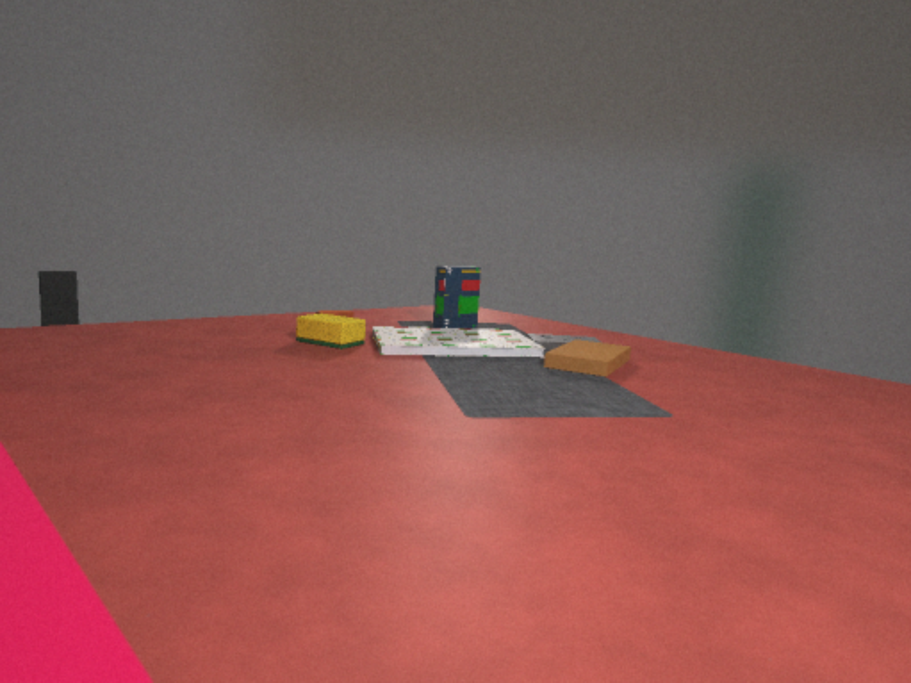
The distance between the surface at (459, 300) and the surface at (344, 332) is 28 centimetres.
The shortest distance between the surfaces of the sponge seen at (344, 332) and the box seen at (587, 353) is 27 centimetres.
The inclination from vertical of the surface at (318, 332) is 0 deg.
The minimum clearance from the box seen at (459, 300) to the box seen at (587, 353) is 24 centimetres.
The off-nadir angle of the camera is 80 deg.
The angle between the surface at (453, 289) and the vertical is 0 deg.
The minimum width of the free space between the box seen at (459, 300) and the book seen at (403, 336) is 5 centimetres.
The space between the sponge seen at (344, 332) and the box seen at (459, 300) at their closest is 20 centimetres.
